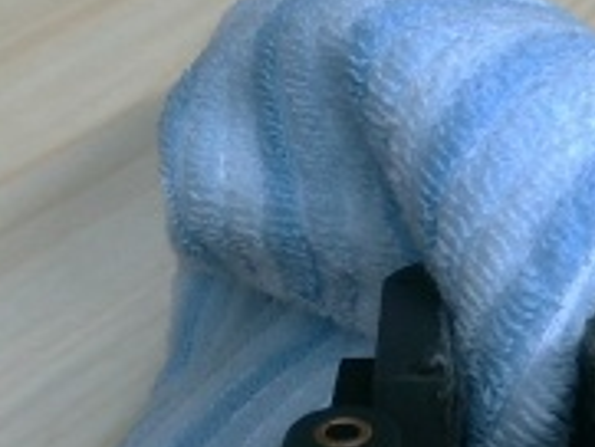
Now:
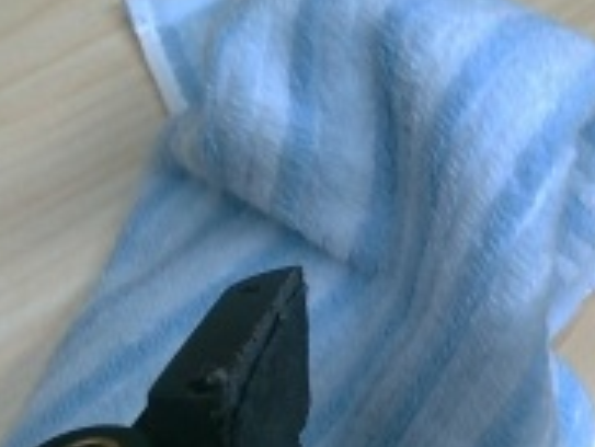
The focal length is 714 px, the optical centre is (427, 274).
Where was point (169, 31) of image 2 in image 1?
hidden
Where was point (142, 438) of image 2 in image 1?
on the gripper
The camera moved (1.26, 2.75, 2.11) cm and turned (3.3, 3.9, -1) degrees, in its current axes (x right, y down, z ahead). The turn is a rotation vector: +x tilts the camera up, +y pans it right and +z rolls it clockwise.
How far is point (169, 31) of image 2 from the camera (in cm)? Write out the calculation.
Match in image 1: hidden, so can't triangulate
Depth ≈ 21.7 cm
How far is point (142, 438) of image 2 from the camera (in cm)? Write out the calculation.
Match in image 1: it moves with the camera, so can't triangulate
Depth ≈ 6.8 cm
